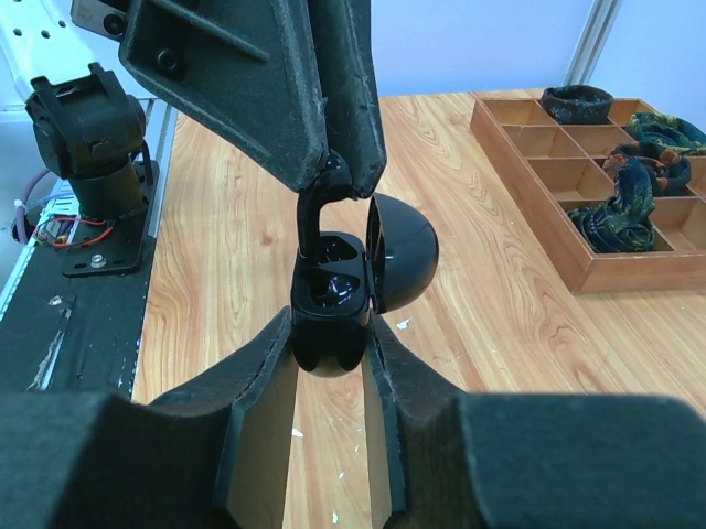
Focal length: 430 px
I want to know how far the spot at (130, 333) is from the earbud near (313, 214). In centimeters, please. Roughly 31.9cm in a straight line.
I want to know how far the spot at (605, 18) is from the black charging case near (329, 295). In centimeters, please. Roughly 87.6cm in a straight line.
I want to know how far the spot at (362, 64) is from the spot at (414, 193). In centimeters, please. Roughly 42.7cm in a straight line.
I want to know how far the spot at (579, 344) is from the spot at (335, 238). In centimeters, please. Roughly 33.1cm in a straight line.
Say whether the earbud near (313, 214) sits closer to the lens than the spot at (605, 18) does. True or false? True
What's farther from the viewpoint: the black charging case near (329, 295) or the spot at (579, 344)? Farther: the spot at (579, 344)
